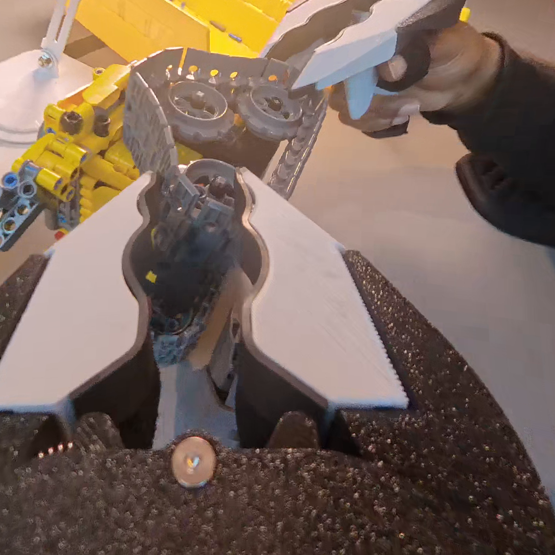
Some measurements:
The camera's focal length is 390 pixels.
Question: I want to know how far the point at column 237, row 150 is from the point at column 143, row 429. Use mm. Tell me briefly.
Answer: Best guess: 159 mm.

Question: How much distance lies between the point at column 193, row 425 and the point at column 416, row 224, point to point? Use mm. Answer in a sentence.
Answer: My estimate is 284 mm.

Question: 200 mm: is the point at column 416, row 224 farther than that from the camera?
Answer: Yes.

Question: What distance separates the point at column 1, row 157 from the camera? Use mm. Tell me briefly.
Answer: Roughly 277 mm.

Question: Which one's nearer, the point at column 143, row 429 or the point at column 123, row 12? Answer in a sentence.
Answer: The closer one is the point at column 143, row 429.

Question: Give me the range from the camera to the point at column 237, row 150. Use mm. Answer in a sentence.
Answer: Its depth is about 184 mm.

